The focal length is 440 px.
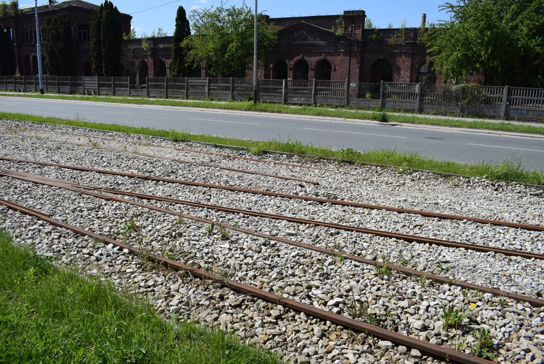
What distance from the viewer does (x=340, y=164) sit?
10875 mm

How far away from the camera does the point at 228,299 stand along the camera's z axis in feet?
14.9

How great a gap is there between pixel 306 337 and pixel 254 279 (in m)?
1.24

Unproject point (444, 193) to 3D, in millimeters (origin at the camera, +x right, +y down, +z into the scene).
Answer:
(3409, 224, 8664)

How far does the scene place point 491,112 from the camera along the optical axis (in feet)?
76.1

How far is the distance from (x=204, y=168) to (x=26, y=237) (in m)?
4.88

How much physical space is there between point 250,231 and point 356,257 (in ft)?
5.27

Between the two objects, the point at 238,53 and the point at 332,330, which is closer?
the point at 332,330

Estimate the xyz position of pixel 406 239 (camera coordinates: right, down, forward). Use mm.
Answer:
(1874, 800, 6125)

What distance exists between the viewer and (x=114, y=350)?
334 centimetres

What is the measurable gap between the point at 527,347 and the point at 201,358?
9.02 ft

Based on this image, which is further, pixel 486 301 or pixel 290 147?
pixel 290 147

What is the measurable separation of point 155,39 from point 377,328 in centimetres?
4734

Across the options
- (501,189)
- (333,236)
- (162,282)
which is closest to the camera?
(162,282)

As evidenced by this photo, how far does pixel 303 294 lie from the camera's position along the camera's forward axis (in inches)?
181

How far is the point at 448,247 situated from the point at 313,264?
195 cm

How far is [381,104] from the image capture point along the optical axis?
2605 centimetres

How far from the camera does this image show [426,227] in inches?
263

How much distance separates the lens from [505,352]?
3.72 m

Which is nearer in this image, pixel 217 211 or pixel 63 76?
pixel 217 211

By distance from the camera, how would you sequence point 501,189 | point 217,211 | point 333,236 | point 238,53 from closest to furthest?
point 333,236 < point 217,211 < point 501,189 < point 238,53

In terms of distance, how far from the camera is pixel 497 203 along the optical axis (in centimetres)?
802

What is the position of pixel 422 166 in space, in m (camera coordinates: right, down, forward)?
(3.53, -0.36, 10.34)
